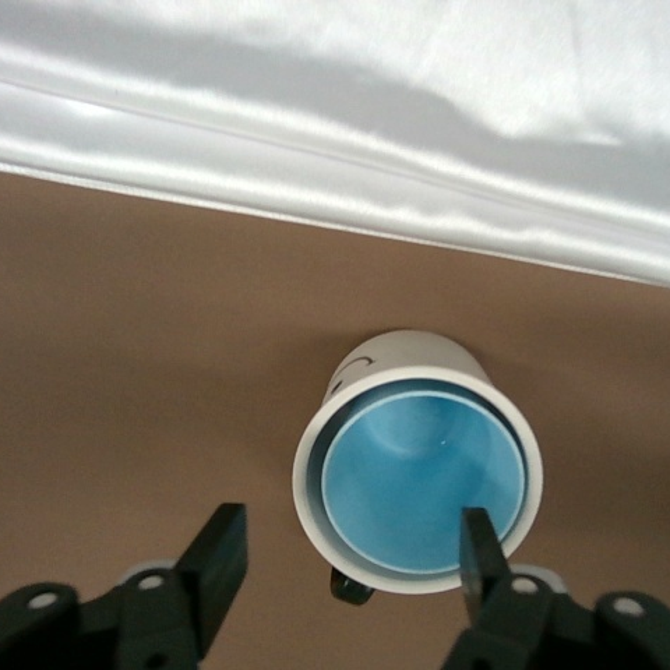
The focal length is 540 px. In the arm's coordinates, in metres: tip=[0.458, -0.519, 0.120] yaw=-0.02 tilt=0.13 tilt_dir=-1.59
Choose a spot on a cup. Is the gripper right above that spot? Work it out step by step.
Cup: at (412, 440)
Spot straight below the gripper: (366, 412)
Error right in the image ≈ 0.023 m
Error up in the image ≈ -0.016 m
Image right, in the arm's axes = (cos(yaw), sin(yaw)) = (cos(-0.02), sin(-0.02)) = (1.000, -0.020)
Image up, in the arm's axes = (-sin(yaw), cos(yaw)) = (0.020, 1.000)
Move = error right · image right + error up · image up = 0.023 · (1.000, -0.020) + (-0.016) · (0.020, 1.000) = (0.023, -0.016) m
Goal = tip + move = (0.458, -0.519) + (0.023, -0.016) = (0.481, -0.535) m
Length of the move = √(0.023² + (-0.016)²) = 0.028 m
Lined up (within 0.02 m)? 0.028 ≥ 0.02, so no
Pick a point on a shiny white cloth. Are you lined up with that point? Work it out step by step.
Shiny white cloth: at (638, 140)
Spot straight below the gripper: (366, 412)
Error right in the image ≈ 0.127 m
Error up in the image ≈ 0.131 m
Image right, in the arm's axes = (cos(yaw), sin(yaw)) = (cos(-0.02), sin(-0.02)) = (1.000, -0.020)
Image up, in the arm's axes = (-sin(yaw), cos(yaw)) = (0.020, 1.000)
Move = error right · image right + error up · image up = 0.127 · (1.000, -0.020) + 0.131 · (0.020, 1.000) = (0.130, 0.128) m
Goal = tip + move = (0.458, -0.519) + (0.130, 0.128) = (0.588, -0.391) m
Length of the move = √(0.130² + 0.128²) = 0.182 m
Lined up (within 0.02 m)? 0.182 ≥ 0.02, so no
